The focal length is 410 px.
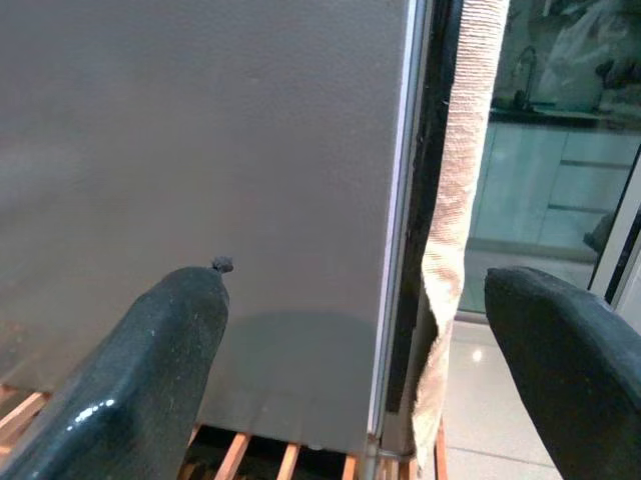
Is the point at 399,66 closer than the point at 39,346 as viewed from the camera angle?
Yes

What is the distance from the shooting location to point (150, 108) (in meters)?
0.235

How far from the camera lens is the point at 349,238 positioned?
0.246 m

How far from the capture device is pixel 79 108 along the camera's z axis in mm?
244

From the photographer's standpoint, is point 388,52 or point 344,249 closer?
point 388,52

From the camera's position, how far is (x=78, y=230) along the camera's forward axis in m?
0.285

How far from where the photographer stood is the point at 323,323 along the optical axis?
0.279 metres

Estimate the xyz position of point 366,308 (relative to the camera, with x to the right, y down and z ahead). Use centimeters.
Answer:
(2.8, 4.3, 26.1)

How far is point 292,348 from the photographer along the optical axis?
29.4 cm

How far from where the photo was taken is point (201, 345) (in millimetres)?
80

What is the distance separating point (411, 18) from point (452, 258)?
0.127m

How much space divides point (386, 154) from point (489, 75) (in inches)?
2.46

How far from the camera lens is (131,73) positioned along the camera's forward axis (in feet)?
0.748

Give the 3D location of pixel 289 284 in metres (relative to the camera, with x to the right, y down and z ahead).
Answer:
(-0.022, 0.028, 0.270)

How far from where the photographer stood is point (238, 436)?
345mm

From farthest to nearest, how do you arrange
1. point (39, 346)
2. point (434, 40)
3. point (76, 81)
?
1. point (39, 346)
2. point (76, 81)
3. point (434, 40)

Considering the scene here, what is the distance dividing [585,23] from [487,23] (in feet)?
4.265

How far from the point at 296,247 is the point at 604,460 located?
205mm

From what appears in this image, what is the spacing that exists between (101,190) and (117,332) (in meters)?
0.236

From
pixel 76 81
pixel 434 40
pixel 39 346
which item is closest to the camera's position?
pixel 434 40

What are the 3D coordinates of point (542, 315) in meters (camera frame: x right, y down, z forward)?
(0.042, 0.014, 0.078)

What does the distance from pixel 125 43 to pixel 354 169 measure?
14.2 cm

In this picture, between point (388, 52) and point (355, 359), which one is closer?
point (388, 52)
